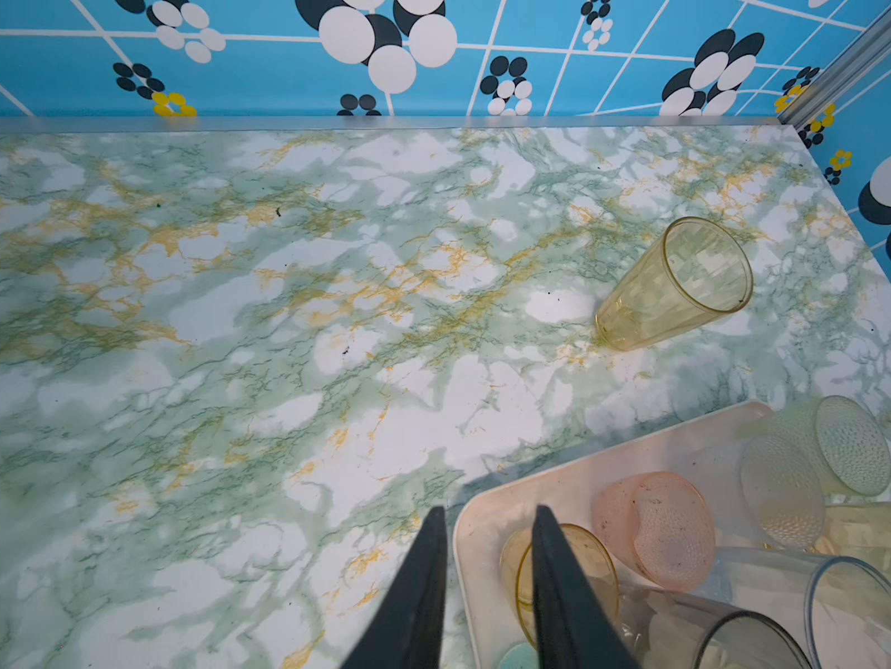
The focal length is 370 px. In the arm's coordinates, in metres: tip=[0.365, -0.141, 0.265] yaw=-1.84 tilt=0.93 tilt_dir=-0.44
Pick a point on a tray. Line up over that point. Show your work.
Tray: pixel (499, 509)
Going straight down, the gripper lands at: (415, 507)
Offset right in the image ≈ 0.073 m
Offset up in the image ≈ -0.002 m
Image right, in the arm's axes = (cos(yaw), sin(yaw)) = (cos(-1.84), sin(-1.84)) = (-0.266, -0.964)
Image up, in the arm's axes = (-sin(yaw), cos(yaw)) = (0.964, -0.266)
Move = offset right × image right + offset up × image up = 0.073 × (-0.266, -0.964) + (-0.002) × (0.964, -0.266) = (-0.021, -0.070) m
Target = tip + move = (0.365, -0.141) + (-0.021, -0.070) = (0.344, -0.211) m
Distance to move = √((-0.021)² + (-0.070)²) = 0.073 m
Already lined up (within 0.02 m)? 0.073 ≥ 0.02, so no
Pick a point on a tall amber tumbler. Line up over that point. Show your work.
Tall amber tumbler: pixel (681, 289)
Going straight down, the gripper lands at: (415, 507)
Offset right in the image ≈ 0.179 m
Offset up in the image ≈ 0.140 m
Image right, in the arm's axes = (cos(yaw), sin(yaw)) = (cos(-1.84), sin(-1.84)) = (-0.266, -0.964)
Image up, in the arm's axes = (-sin(yaw), cos(yaw)) = (0.964, -0.266)
Move = offset right × image right + offset up × image up = 0.179 × (-0.266, -0.964) + 0.140 × (0.964, -0.266) = (0.087, -0.210) m
Target = tip + move = (0.365, -0.141) + (0.087, -0.210) = (0.452, -0.351) m
Distance to move = √(0.087² + (-0.210)²) = 0.227 m
Already lined up (within 0.02 m)? 0.227 ≥ 0.02, so no
